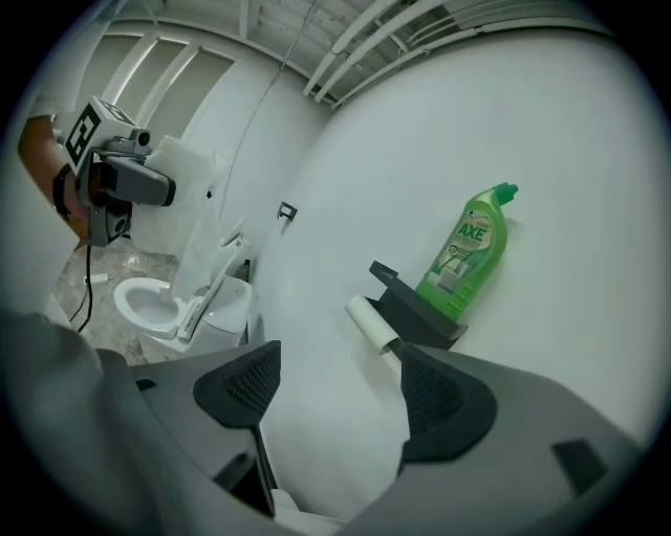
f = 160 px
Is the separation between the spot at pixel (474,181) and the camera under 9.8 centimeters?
No.
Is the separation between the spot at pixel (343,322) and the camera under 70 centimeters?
Yes.
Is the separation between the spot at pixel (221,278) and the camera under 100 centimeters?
Yes.
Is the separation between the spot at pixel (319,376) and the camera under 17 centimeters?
No.
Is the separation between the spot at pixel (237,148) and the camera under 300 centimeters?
Yes.
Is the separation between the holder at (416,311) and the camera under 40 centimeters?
Yes.
